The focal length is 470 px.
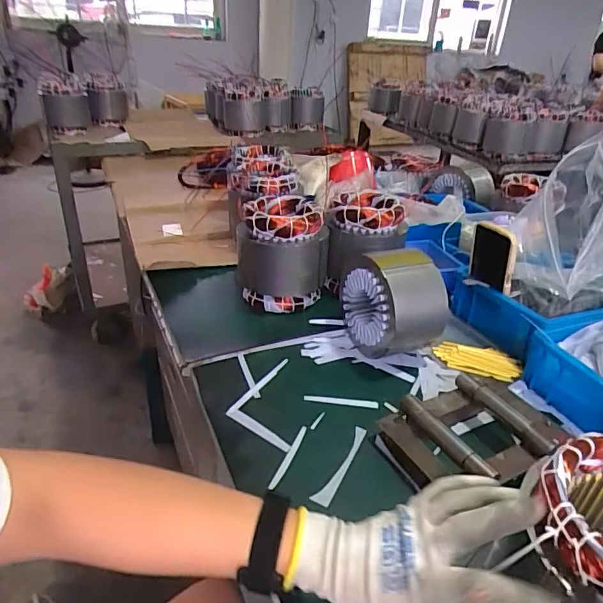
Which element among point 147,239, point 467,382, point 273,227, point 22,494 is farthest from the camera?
point 147,239

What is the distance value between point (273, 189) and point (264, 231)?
0.229 m

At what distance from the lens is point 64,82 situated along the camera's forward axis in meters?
1.729

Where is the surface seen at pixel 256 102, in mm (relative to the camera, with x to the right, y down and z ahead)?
(-179, -791, 1864)

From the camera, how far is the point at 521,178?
1090 millimetres

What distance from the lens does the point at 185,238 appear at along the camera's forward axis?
3.565 ft

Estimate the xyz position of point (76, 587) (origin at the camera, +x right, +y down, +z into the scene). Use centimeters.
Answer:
(-54.5, 69.4, 113.7)

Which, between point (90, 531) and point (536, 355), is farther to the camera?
point (536, 355)

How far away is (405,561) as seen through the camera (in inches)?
12.55

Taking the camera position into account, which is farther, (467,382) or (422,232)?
(422,232)

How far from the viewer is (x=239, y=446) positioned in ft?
1.816

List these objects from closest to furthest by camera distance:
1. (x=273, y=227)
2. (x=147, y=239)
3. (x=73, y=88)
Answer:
(x=273, y=227) → (x=147, y=239) → (x=73, y=88)

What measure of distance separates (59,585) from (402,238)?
119.1 centimetres

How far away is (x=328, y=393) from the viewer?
2.088ft

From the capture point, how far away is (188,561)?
0.340 meters

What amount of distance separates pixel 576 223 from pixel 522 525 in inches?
26.86

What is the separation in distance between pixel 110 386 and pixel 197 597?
4.136 ft

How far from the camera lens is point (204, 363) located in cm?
67.3

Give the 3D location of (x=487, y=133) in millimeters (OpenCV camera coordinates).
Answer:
(686, -622, 1733)

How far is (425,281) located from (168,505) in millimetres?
458

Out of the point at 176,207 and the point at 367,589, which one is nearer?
the point at 367,589

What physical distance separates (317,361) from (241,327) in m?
0.139

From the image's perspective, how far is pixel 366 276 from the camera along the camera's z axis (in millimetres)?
669
